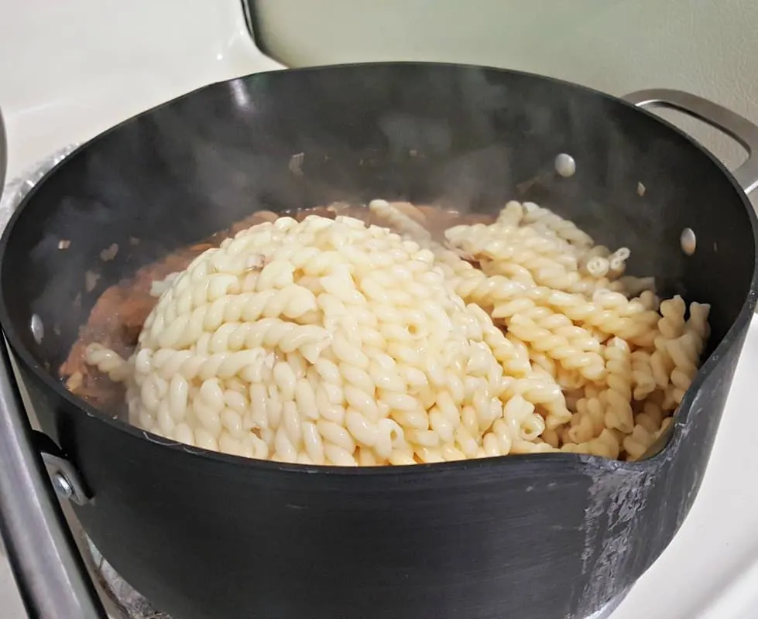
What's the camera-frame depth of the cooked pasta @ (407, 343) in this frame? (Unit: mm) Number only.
415

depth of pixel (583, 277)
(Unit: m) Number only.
0.487

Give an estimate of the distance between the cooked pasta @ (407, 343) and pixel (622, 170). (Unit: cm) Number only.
14.0

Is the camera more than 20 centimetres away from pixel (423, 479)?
yep

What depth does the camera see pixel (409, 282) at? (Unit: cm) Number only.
43.5

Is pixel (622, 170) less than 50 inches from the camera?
yep

